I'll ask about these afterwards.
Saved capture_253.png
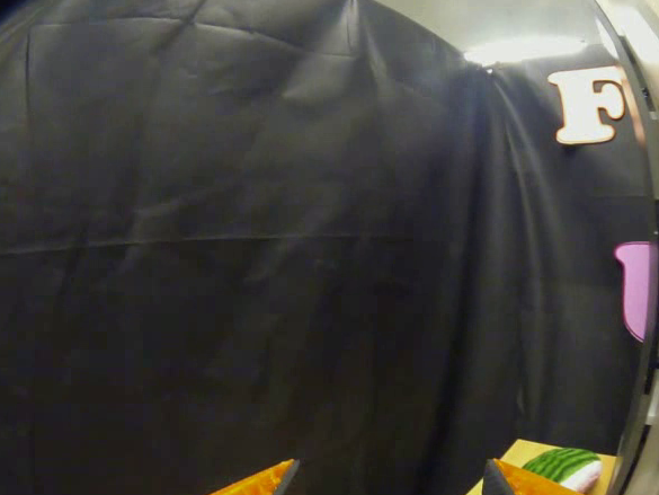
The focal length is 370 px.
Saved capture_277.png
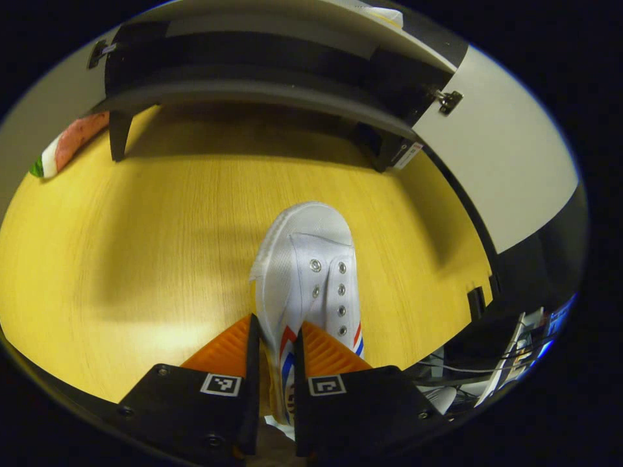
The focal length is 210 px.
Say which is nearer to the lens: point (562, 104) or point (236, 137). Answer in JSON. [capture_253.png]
{"value": "point (236, 137)"}
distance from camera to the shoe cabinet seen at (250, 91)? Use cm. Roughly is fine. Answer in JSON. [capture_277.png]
{"value_cm": 17}
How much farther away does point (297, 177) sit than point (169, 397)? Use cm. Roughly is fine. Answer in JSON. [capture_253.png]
{"value_cm": 14}
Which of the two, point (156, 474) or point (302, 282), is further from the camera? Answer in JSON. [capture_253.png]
{"value": "point (302, 282)"}
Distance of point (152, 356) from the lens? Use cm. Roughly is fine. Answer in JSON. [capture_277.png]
{"value_cm": 12}
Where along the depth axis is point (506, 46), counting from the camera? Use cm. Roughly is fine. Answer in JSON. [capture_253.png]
{"value_cm": 95}
